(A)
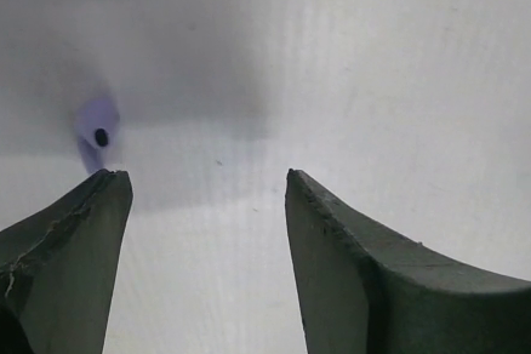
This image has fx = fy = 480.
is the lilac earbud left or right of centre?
left

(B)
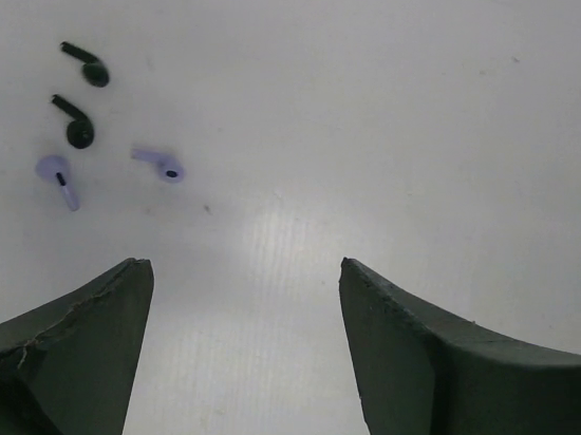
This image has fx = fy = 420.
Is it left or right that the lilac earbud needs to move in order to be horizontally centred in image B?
right

